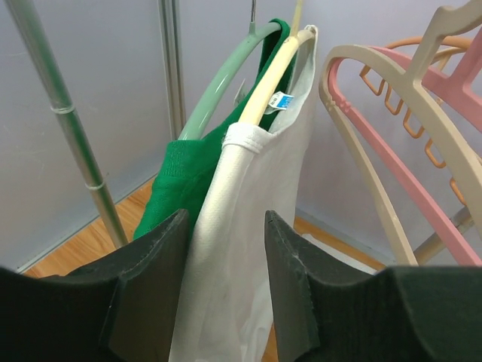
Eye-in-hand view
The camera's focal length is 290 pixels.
### How far should the end effector advance along its axis to be level with the green t-shirt located at (181, 184)? Tell me briefly.
The green t-shirt located at (181, 184) is 1.8 centimeters ahead.

### How far laterally do the gripper fingers have to travel to be aligned with the green t-shirt located at (181, 184)? Tell me briefly.
2.4 centimeters left or so.

### Where is the white t-shirt located at (224, 313) left-right relative to the gripper fingers, and how far? Tell me briefly.
Estimate: 0.2 centimeters left.

